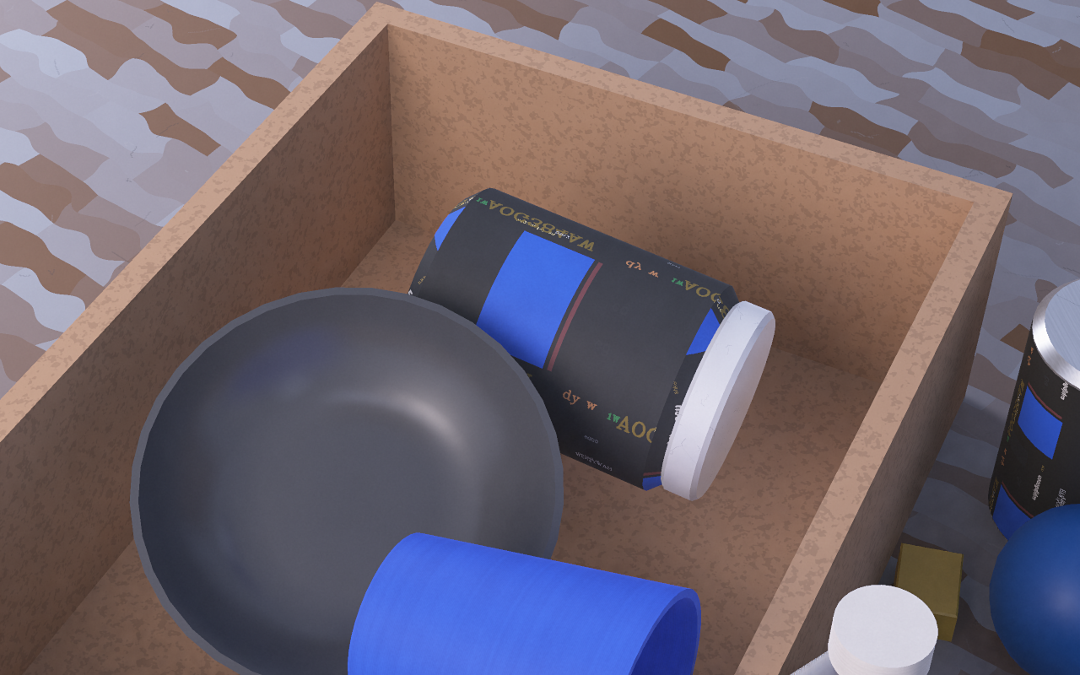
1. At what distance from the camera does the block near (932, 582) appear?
Its depth is about 823mm.
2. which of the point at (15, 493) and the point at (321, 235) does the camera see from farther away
Probably the point at (321, 235).
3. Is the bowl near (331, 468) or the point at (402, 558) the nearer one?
The point at (402, 558), it seems.
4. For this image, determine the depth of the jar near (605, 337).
Roughly 755mm.
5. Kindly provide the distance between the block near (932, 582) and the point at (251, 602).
Straight line: 279mm.
